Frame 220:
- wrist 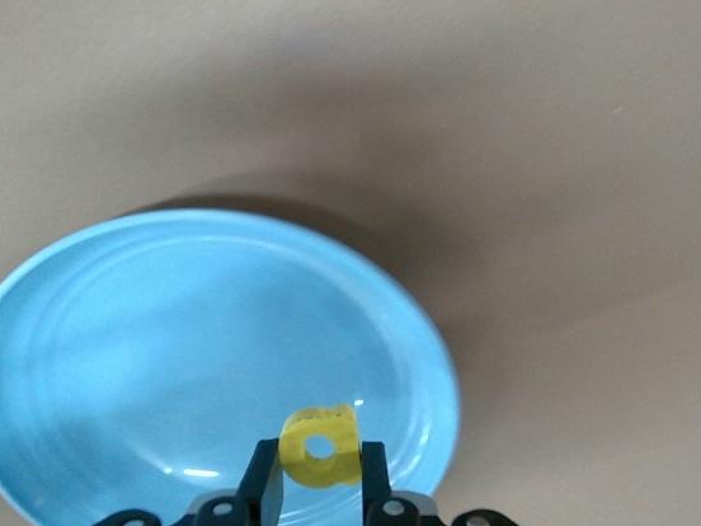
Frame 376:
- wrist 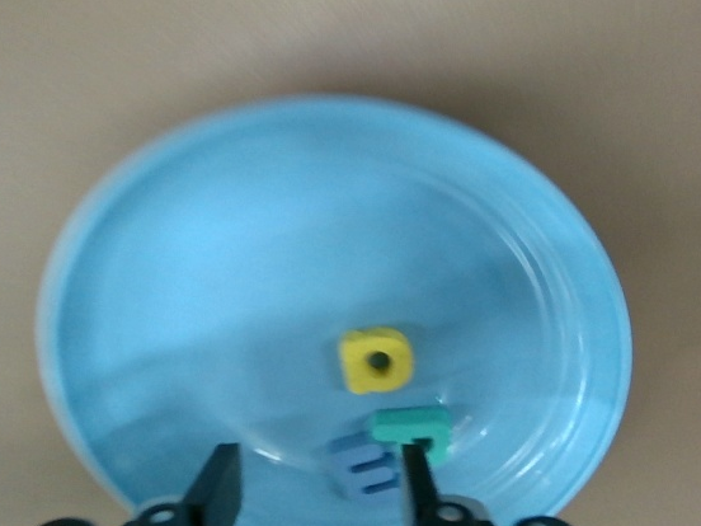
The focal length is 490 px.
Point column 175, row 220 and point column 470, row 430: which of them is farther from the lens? Point column 470, row 430.
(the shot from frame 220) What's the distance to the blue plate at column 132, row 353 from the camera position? 20.4 centimetres.
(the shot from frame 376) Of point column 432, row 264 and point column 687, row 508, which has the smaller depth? Point column 432, row 264.
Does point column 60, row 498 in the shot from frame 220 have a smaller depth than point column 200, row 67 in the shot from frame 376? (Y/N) N.
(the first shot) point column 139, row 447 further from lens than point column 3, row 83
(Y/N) Y.
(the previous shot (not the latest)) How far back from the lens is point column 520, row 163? 18.8 centimetres.
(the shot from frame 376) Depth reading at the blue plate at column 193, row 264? 16.8 centimetres.
